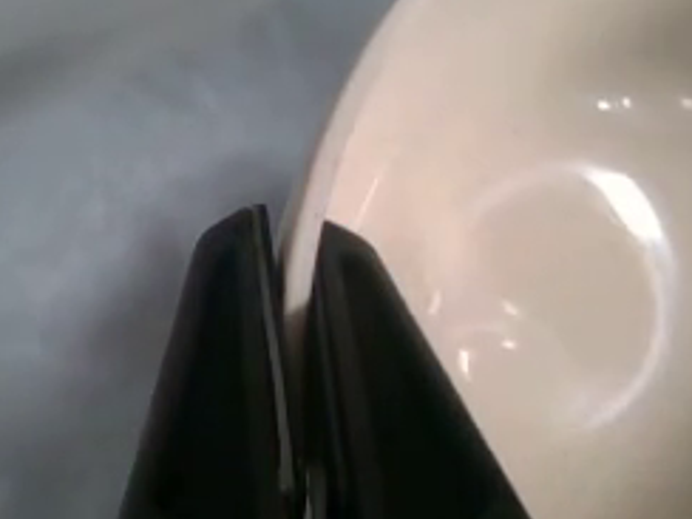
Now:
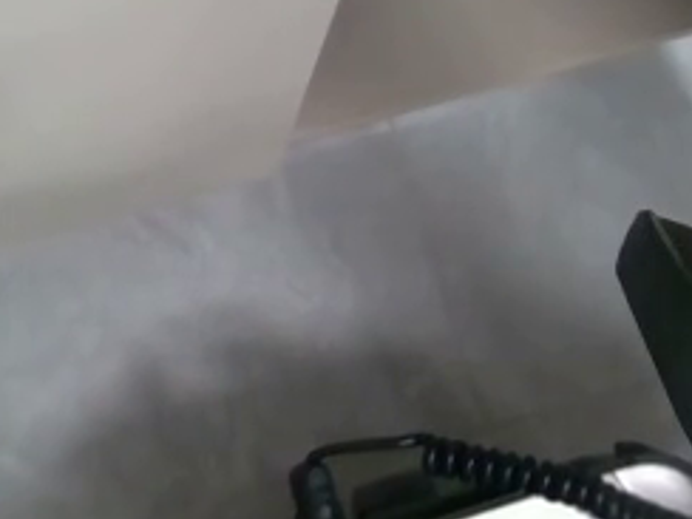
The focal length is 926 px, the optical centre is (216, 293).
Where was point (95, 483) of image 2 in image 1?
[122, 360]
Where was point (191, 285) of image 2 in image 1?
[196, 143]
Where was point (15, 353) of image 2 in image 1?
[22, 237]
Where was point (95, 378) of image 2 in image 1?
[108, 254]
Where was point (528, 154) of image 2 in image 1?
out of view
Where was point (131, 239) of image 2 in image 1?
[127, 103]
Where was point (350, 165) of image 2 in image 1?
out of view
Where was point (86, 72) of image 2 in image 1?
out of view
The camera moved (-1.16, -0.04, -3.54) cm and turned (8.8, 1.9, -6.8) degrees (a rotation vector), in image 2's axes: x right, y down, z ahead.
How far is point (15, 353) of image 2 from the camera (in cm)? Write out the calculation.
In image 1: (22, 237)
Lens distortion: small
Corrected for the turn = (22, 237) rotated by (-8.8, -1.9, 6.8) degrees = (-11, 355)
Shift in x = -11 − 15 = -26 px
Pixels from centre = -11 − 216 = -227 px
Depth = (focal length × move right − pixels from centre × move ahead) ÷ shift = (926 × (-1.16) − (-227) × (-3.54)) ÷ (-26) = (-1074.16 − 803.58) ÷ (-26) = -1877.74 ÷ (-26) = 72.2 cm
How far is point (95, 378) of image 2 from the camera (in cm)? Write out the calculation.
In image 1: (108, 254)
Lens distortion: small
Corrected for the turn = (108, 254) rotated by (-8.8, -1.9, 6.8) degrees = (73, 382)
Shift in x = 73 − 95 = -22 px
Pixels from centre = 73 − 216 = -143 px
Depth = (focal length × move right − pixels from centre × move ahead) ÷ shift = (926 × (-1.16) − (-143) × (-3.54)) ÷ (-22) = (-1074.16 − 506.22) ÷ (-22) = -1580.38 ÷ (-22) = 71.8 cm
